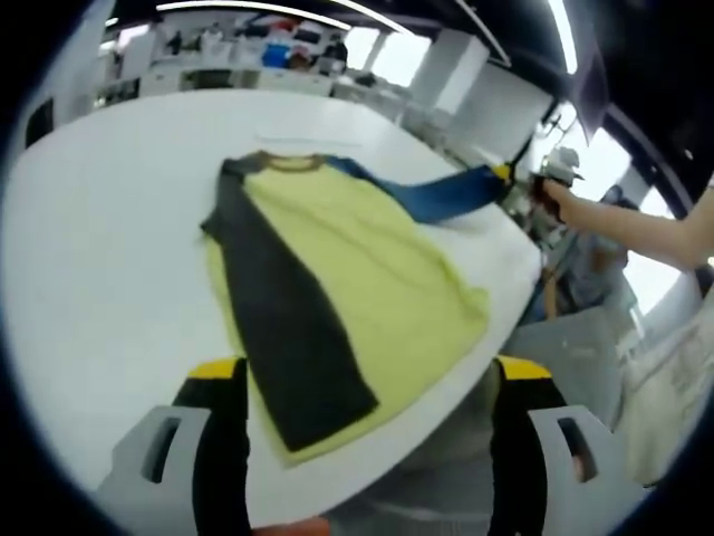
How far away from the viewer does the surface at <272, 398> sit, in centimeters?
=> 15.2 cm.
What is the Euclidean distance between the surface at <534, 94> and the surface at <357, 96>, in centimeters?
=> 389.2 cm.
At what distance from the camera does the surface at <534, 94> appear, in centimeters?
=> 295.3 cm.
